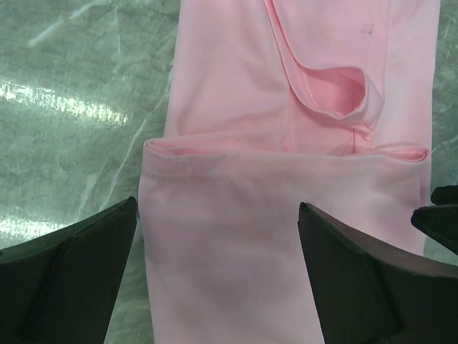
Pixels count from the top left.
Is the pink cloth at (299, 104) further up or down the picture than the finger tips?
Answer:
Up
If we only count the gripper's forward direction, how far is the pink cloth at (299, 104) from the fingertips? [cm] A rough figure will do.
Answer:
11 centimetres
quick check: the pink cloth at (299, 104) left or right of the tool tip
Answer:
Right
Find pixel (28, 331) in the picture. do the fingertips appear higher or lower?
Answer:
Higher
